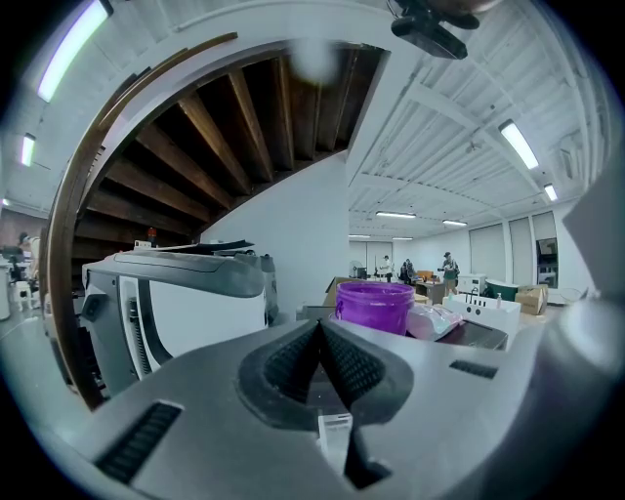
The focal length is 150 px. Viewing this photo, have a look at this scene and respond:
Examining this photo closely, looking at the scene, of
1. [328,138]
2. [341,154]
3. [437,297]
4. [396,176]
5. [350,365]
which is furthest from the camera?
[437,297]

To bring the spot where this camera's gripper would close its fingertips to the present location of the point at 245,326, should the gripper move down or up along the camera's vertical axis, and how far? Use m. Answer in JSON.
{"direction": "down", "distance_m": 0.159}

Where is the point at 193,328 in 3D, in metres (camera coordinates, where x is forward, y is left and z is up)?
(0.263, 0.287, -0.189)

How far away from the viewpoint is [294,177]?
5.225 ft

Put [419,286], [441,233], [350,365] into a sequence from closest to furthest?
1. [350,365]
2. [419,286]
3. [441,233]

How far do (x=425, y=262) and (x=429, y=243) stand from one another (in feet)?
2.310

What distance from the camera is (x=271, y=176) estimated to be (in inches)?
57.14

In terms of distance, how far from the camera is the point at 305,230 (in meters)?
1.640

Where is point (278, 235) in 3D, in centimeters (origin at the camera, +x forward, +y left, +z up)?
(158.4, 40.7, 13.9)

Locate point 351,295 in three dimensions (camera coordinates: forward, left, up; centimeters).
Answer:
(25.8, -6.4, -8.6)

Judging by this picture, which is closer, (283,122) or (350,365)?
(350,365)

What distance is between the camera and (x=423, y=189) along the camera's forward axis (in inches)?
102.07

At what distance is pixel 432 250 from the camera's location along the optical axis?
448.1cm

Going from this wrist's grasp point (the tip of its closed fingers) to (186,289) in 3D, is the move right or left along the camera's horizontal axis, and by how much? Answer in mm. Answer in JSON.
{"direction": "left", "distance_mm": 303}

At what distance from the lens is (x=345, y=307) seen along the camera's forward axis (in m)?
0.266

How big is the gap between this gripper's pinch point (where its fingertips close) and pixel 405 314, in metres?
0.212

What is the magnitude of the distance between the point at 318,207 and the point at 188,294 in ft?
5.089

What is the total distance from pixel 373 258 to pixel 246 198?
4.727 meters

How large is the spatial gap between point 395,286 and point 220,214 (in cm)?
174.2

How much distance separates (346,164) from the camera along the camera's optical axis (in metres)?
1.746

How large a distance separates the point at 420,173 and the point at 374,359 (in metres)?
3.152

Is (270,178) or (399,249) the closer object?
(270,178)

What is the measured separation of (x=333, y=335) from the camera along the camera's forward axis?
8.8 centimetres

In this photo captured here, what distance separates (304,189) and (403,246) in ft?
16.627

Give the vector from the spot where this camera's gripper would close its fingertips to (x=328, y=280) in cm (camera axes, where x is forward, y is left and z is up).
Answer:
(159.7, -14.1, -32.7)

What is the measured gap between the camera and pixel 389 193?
3.001m

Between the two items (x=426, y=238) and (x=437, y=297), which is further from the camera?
(x=426, y=238)
